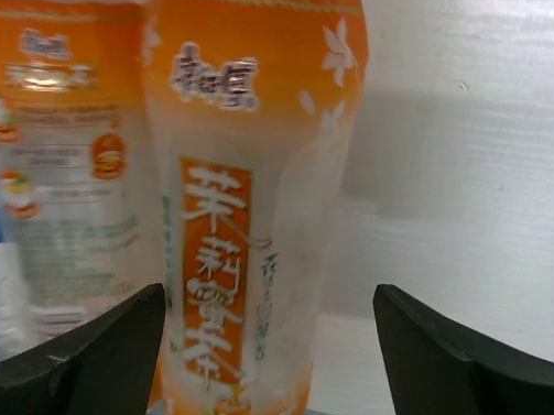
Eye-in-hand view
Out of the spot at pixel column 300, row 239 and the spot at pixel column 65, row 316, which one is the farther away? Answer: spot at pixel column 65, row 316
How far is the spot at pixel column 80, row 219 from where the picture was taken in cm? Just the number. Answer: 14.0
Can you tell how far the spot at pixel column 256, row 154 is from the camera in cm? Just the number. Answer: 10.9
